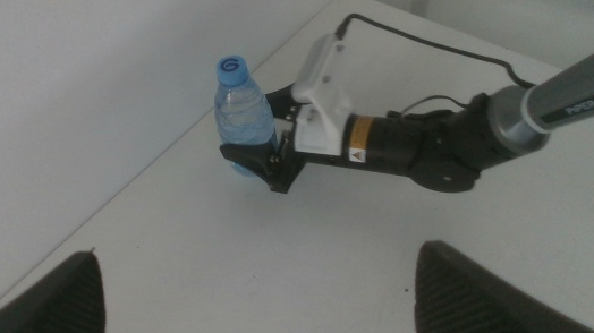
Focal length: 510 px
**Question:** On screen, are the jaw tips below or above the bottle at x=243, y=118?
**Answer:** below

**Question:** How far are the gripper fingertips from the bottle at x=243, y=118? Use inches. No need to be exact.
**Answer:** 17 inches

